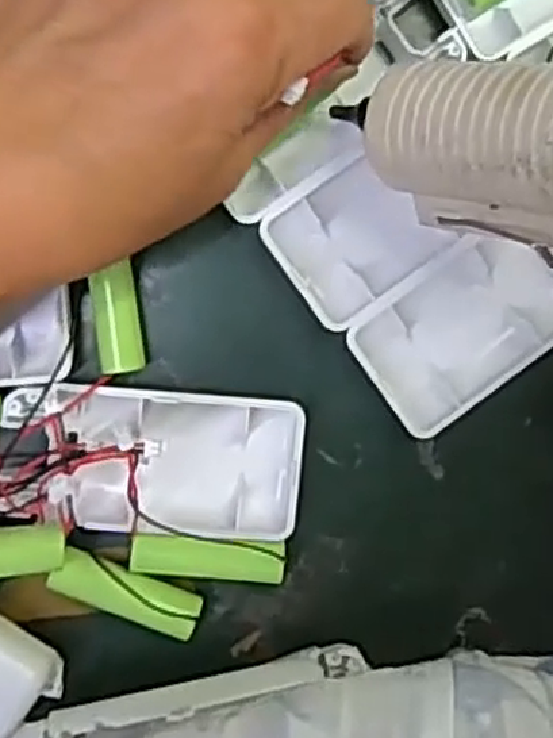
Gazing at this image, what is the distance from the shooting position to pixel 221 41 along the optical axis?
20.2 centimetres

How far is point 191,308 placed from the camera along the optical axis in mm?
320

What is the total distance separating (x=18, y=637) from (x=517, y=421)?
0.575ft

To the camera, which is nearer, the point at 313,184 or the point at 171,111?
the point at 171,111

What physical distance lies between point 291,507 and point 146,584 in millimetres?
52

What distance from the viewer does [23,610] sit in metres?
0.325

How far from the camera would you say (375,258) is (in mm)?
315

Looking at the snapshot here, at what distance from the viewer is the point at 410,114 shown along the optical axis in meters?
0.254

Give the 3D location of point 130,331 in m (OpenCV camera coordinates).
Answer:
(-0.047, -0.013, 0.311)

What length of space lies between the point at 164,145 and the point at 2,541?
0.149 m

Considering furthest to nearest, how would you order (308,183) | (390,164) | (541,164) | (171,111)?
(308,183)
(390,164)
(541,164)
(171,111)

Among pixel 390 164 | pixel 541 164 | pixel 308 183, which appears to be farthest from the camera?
pixel 308 183

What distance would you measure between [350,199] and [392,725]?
0.528 feet

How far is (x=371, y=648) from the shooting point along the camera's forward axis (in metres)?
0.334

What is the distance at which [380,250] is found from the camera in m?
0.316

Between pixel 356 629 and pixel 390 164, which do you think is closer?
pixel 390 164

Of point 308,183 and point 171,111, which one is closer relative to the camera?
point 171,111

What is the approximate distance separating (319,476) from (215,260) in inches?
3.23

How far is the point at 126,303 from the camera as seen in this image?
30.9 cm

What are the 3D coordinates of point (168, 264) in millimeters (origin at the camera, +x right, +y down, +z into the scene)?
(-36, -36, 317)

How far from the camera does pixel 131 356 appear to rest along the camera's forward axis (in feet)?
1.022

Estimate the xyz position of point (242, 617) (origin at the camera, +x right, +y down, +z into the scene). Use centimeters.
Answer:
(-1.1, 8.2, 33.2)

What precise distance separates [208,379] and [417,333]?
0.239 ft
